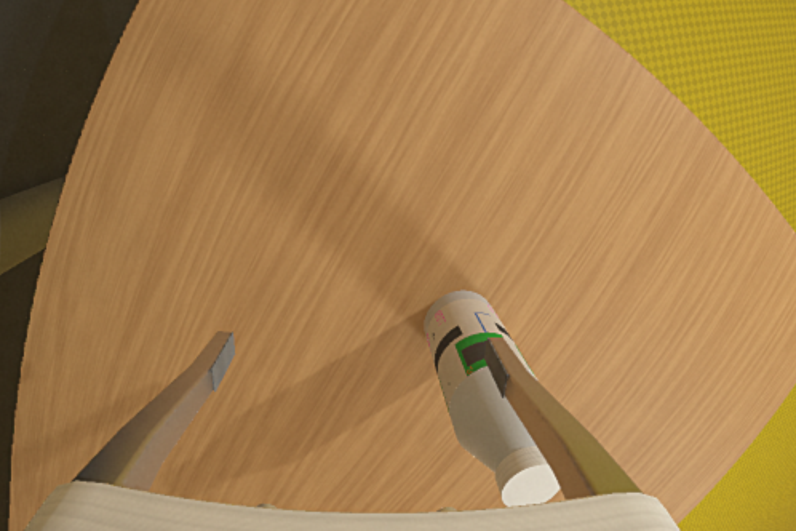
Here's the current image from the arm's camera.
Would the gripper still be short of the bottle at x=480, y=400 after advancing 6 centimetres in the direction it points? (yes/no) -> no
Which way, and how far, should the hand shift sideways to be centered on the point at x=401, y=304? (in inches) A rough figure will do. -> 1 inch right
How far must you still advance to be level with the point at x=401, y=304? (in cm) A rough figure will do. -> about 15 centimetres
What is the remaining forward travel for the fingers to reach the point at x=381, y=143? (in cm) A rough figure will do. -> about 15 centimetres
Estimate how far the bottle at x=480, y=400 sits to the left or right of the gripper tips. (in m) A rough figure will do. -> 0.06 metres right
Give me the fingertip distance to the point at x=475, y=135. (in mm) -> about 185 millimetres
